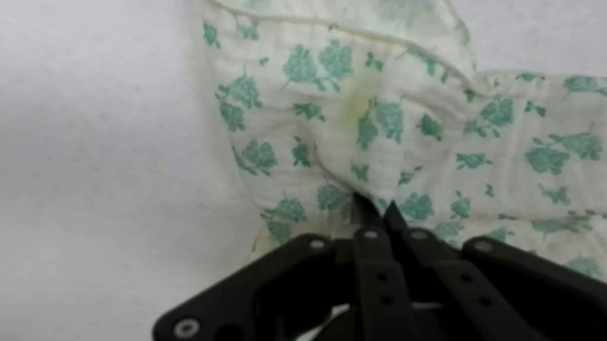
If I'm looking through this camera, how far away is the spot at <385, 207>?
15.0 cm
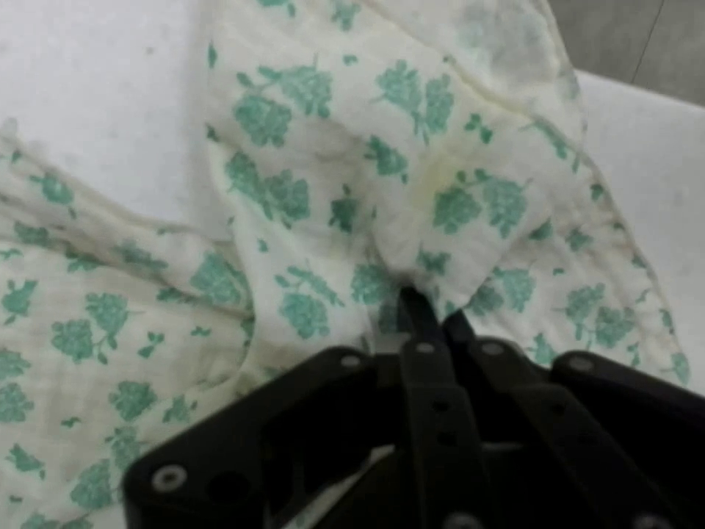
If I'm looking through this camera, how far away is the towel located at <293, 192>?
15.7 cm
